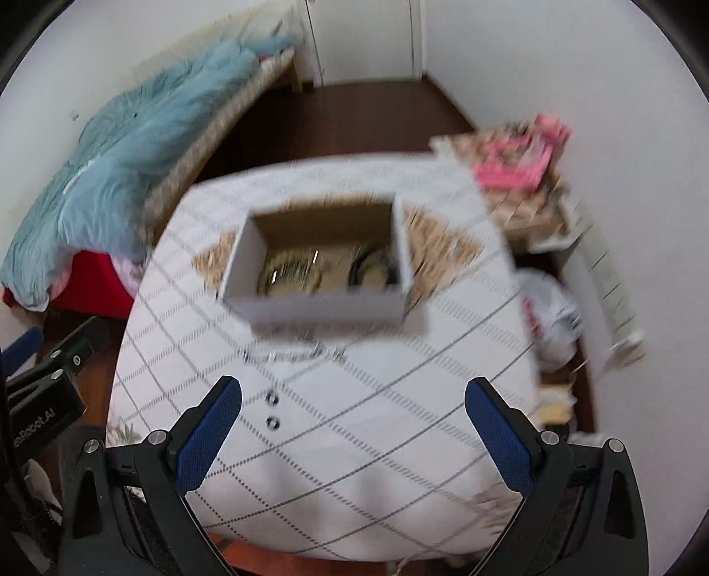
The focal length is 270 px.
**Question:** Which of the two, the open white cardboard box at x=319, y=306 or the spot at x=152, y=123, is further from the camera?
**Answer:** The spot at x=152, y=123

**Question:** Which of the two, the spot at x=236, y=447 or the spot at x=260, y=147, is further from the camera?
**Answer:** The spot at x=260, y=147

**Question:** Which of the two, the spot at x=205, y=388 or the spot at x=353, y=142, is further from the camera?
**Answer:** The spot at x=353, y=142

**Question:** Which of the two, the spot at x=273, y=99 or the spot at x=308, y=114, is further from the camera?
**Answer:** The spot at x=273, y=99

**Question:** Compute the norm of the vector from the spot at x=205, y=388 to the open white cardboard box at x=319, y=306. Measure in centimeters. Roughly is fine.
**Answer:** 17 cm

